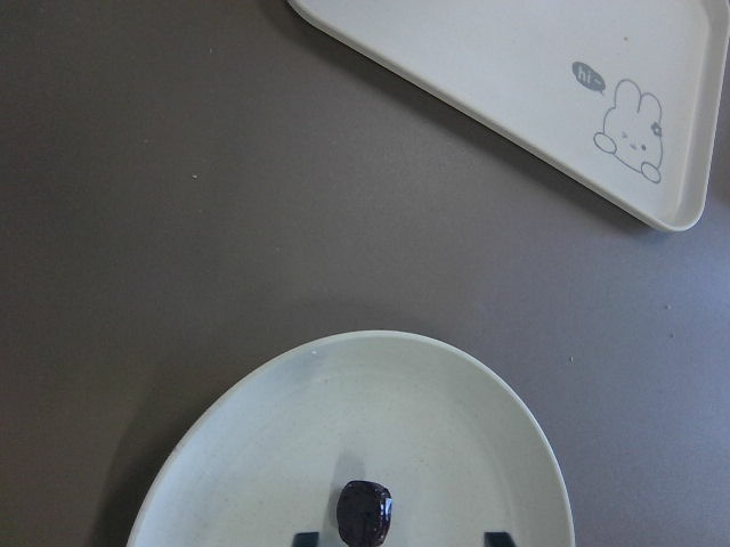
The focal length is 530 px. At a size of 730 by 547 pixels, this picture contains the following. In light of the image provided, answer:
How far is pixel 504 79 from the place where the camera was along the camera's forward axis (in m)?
0.32

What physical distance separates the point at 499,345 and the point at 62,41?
0.825 ft

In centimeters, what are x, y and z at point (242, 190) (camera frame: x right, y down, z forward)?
(-5.7, -4.0, 24.6)

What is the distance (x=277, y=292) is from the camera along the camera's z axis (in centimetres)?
24.4

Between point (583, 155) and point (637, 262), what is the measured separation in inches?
2.98

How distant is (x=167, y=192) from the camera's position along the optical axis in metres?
0.23

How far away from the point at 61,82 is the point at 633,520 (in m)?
0.37

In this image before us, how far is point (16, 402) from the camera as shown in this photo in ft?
0.66

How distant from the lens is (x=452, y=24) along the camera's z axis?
0.31 meters

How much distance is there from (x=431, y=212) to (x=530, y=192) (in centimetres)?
6.9

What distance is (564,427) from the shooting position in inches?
11.54

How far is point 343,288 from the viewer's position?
0.26 meters

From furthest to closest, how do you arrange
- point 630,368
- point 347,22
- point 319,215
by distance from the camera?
point 630,368 → point 347,22 → point 319,215

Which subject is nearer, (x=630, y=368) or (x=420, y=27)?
(x=420, y=27)

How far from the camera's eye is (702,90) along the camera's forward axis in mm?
386

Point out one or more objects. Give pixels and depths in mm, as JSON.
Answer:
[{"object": "plate", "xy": [341, 388], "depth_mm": 243}]

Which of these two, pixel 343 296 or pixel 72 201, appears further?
pixel 343 296

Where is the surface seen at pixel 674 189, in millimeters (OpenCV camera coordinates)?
(208, -58, 356)
